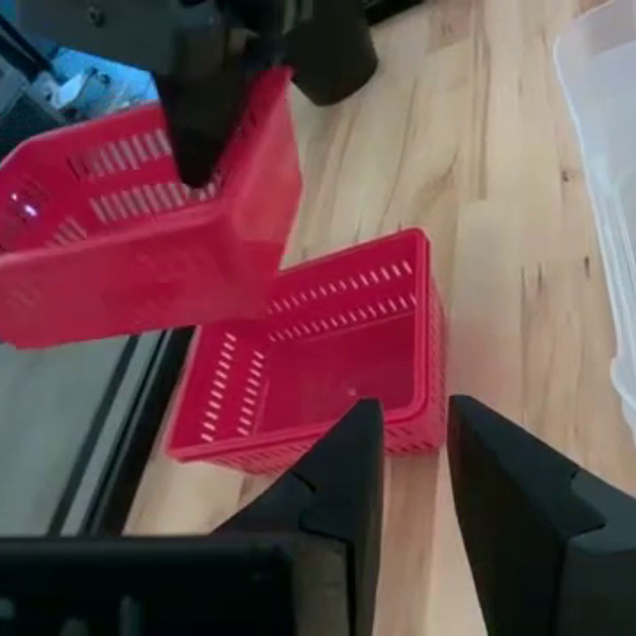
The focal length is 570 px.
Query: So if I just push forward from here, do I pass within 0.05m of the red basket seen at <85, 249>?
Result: Nope.
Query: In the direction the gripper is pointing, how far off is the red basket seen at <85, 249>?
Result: 9.1cm.
